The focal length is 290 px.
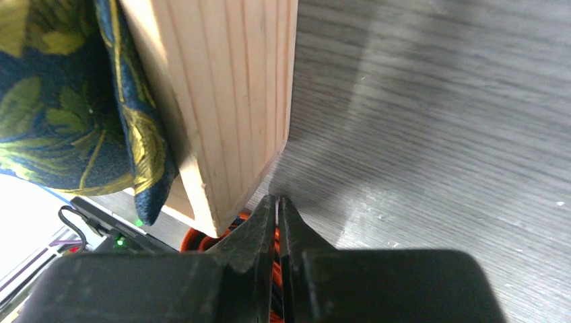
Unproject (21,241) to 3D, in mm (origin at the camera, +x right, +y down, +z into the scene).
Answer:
(-1037, 304, 1148)

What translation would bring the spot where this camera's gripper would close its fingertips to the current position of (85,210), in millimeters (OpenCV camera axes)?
(-247, 39, 218)

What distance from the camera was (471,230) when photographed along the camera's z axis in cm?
10.4

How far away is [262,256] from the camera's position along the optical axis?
8.0 centimetres

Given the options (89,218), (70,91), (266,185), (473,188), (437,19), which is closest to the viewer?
(70,91)

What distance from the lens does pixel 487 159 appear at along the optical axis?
0.083 m

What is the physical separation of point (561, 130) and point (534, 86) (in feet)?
0.045

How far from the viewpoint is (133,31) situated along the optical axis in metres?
0.041

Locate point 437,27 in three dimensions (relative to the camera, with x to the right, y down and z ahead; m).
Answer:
(0.036, -0.032, 0.067)

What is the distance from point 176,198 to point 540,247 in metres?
0.117

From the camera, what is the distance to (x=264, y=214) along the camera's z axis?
4.36 inches

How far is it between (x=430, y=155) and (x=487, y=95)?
2.4cm

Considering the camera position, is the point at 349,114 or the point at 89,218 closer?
the point at 349,114

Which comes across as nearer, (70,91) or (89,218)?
(70,91)

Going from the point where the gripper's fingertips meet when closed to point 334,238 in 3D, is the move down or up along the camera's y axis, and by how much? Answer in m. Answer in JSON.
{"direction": "down", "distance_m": 0.020}

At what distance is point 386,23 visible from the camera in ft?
0.234

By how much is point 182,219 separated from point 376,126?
0.067 metres

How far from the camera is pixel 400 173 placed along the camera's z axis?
0.333 ft

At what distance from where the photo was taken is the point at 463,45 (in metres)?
0.067

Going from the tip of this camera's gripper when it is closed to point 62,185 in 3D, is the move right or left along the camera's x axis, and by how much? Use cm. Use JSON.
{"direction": "left", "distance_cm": 4.6}

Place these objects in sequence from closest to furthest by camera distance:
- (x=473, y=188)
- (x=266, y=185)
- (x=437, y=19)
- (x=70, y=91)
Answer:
(x=70, y=91) < (x=437, y=19) < (x=473, y=188) < (x=266, y=185)

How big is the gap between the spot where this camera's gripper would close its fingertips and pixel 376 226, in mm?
50

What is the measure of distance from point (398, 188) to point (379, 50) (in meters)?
0.052

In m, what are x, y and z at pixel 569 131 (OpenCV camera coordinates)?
(0.068, -0.008, 0.068)

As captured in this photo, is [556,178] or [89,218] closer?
[556,178]

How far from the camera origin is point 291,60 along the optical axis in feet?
0.287

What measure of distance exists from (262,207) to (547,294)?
111 mm
